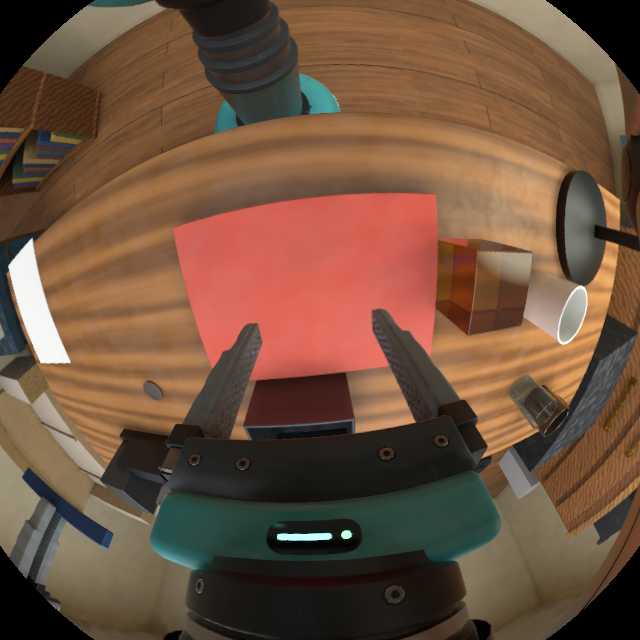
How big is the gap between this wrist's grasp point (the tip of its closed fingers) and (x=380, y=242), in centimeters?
11.6

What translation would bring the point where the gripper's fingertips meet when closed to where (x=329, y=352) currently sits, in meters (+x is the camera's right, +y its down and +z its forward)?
(0.014, 0.033, 0.101)

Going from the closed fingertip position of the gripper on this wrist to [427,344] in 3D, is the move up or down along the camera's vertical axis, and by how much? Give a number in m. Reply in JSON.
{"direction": "down", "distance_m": 0.026}

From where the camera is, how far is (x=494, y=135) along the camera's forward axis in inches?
7.01

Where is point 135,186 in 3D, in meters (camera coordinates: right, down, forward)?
(-0.229, -0.166, 0.196)

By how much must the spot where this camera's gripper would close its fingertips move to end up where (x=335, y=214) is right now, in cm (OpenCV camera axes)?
(1.8, -10.5, 4.1)

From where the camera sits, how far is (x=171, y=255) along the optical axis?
0.237 meters

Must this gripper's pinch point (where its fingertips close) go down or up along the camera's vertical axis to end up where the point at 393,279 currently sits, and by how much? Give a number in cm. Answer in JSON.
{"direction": "up", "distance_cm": 4.7}

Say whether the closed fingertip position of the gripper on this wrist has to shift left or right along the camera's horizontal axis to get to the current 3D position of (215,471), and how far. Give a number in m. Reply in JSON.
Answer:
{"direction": "left", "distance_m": 0.024}

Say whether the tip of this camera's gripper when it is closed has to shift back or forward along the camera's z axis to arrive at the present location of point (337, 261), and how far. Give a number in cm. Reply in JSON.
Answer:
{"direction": "forward", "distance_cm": 5.9}

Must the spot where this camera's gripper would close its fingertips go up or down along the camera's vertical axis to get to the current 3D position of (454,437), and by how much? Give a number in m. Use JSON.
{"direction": "down", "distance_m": 0.027}

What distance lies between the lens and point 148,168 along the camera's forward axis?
0.189 metres

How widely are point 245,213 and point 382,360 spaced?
0.735ft

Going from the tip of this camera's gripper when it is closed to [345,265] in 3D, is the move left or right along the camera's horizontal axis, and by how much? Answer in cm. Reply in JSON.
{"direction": "right", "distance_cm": 2.8}

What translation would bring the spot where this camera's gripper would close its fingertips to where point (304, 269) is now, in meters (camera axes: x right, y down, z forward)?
(-0.012, -0.055, 0.062)

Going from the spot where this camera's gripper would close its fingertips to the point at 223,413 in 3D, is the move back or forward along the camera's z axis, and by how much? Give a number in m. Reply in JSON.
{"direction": "back", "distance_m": 0.079}

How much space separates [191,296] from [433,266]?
26.8cm

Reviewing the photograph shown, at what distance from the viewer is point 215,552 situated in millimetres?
28

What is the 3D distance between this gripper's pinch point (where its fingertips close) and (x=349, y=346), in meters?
0.109

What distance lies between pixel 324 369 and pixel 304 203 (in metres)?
0.186
